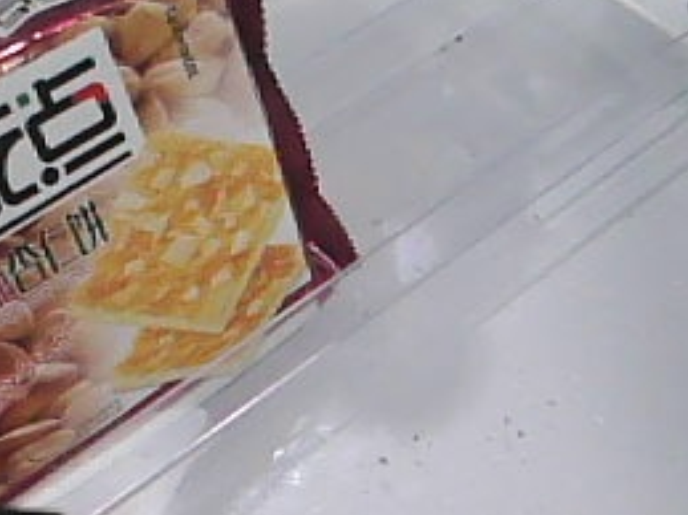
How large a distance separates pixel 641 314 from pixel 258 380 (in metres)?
0.120

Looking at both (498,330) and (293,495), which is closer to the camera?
(293,495)

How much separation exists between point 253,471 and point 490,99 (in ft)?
0.550

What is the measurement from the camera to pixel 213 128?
0.336 metres

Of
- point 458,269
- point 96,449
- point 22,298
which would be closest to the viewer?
point 22,298

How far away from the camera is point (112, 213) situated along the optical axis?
32.4 centimetres

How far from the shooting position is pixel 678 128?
1.481ft

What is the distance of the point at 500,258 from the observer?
0.417 meters

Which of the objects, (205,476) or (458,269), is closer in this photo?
(205,476)

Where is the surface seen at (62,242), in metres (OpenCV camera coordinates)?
(-0.069, -0.004, 0.318)

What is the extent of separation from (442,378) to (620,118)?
0.126m

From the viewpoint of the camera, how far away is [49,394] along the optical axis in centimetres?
33.2

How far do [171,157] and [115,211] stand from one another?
0.020 metres

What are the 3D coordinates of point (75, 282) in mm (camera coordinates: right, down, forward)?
(-67, 6, 325)

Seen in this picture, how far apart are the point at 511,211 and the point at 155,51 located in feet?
0.509

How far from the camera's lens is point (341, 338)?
398 millimetres

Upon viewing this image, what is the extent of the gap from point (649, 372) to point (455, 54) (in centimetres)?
14.7

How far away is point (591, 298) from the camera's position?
1.333ft

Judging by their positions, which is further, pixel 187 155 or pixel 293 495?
pixel 293 495

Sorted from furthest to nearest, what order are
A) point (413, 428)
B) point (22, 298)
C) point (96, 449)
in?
point (413, 428)
point (96, 449)
point (22, 298)

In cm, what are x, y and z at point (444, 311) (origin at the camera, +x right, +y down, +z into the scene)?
(3.1, 1.7, 40.4)

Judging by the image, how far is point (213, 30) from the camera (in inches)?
12.87

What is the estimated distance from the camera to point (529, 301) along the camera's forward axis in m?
0.407
